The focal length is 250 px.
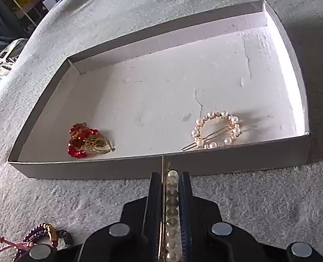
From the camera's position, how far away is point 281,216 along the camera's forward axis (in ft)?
0.47

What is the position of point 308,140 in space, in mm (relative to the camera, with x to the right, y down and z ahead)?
(88, 6, 135)

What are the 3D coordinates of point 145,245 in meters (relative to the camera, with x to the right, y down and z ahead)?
(-0.005, 0.036, 0.075)

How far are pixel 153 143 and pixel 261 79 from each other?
0.380 feet

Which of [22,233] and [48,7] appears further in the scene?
[48,7]

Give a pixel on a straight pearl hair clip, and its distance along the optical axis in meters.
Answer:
(171,220), 0.097 meters

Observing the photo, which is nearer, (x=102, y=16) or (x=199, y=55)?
(x=199, y=55)

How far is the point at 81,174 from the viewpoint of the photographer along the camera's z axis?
0.728ft

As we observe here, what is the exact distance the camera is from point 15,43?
1.55 m

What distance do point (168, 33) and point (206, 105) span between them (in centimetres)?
12.5

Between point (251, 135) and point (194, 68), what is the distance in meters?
0.11

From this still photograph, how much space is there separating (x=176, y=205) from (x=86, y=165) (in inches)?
4.67

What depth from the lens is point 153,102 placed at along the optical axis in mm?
263

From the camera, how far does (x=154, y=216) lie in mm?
88

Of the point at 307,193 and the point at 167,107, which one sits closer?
the point at 307,193

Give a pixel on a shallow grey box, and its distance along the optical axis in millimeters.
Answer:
[253,166], 166 millimeters

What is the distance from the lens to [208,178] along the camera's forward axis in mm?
185

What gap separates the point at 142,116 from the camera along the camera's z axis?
257 mm

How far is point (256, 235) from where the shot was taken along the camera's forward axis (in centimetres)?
14.4

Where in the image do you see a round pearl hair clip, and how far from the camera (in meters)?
(217, 131), 0.204 meters

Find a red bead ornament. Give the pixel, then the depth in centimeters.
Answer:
(84, 137), 26.3 centimeters
